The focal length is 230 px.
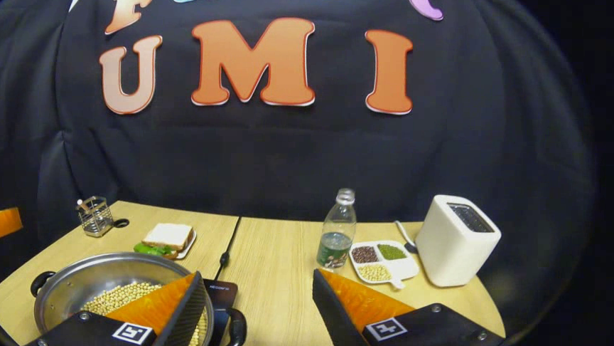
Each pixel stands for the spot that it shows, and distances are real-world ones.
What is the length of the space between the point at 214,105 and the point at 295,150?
27.6 cm

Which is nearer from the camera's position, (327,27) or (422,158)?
(327,27)

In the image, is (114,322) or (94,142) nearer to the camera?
(114,322)

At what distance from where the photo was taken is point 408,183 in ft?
2.353

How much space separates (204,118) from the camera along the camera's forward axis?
0.593m

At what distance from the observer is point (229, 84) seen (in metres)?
0.569

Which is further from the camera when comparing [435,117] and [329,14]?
[435,117]

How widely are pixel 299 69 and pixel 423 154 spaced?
0.491 metres

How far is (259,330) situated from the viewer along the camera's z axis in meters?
0.275

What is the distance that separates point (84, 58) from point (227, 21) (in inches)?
21.97

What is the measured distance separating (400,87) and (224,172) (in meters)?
0.620

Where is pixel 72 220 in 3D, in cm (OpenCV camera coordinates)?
(-88.3, 21.4, 50.4)

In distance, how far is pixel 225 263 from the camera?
422mm

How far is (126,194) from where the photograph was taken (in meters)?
0.635

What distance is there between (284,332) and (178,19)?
91.4cm

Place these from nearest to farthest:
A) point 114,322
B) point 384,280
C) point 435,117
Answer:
point 114,322, point 384,280, point 435,117

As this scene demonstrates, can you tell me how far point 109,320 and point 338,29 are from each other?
0.771 meters

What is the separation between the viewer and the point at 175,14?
0.453m

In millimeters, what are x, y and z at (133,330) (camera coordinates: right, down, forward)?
(-61, 71, 47)

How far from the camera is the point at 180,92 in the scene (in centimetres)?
55.5

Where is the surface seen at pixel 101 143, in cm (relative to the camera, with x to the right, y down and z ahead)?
(-69.8, -12.5, 54.8)

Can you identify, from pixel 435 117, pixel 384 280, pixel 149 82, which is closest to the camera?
pixel 384 280

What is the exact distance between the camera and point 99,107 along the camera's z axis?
499 mm
